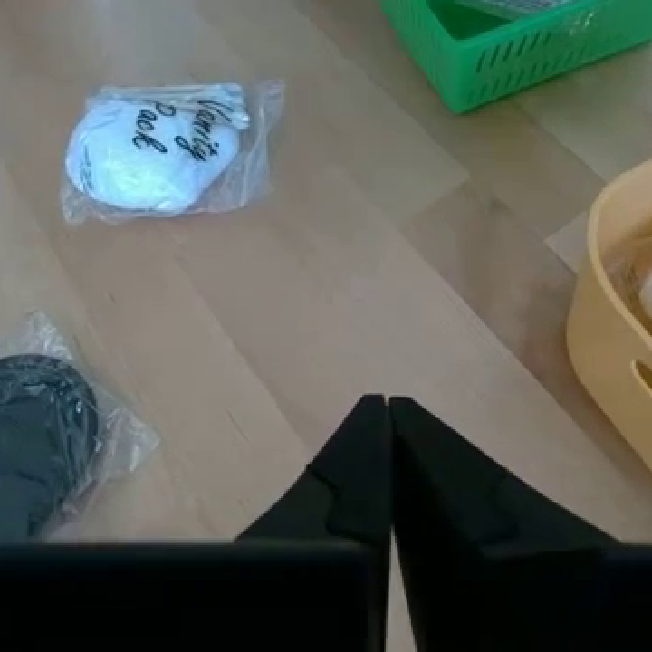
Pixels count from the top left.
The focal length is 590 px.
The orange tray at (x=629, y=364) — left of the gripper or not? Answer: No.
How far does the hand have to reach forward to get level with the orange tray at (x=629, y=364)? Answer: Roughly 2.9 inches ahead of the tips.
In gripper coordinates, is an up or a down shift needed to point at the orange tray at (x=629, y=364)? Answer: It's down in the gripper's frame.
